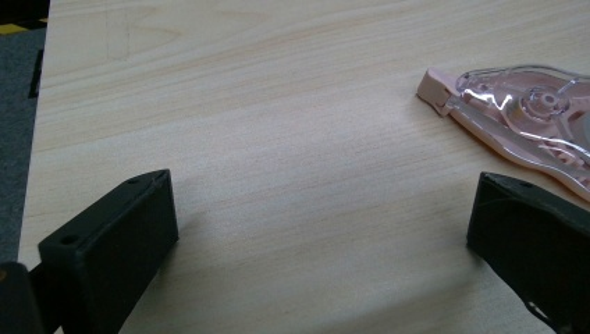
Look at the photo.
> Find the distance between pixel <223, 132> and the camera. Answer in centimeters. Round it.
I'd estimate 12cm.
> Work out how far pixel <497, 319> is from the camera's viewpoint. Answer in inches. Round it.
It's 3in away.
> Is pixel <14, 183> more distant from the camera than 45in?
no
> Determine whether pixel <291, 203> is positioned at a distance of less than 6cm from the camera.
no
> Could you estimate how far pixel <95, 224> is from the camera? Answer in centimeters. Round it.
About 6cm from the camera.
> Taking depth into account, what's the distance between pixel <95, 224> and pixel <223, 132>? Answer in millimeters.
Just about 63mm.
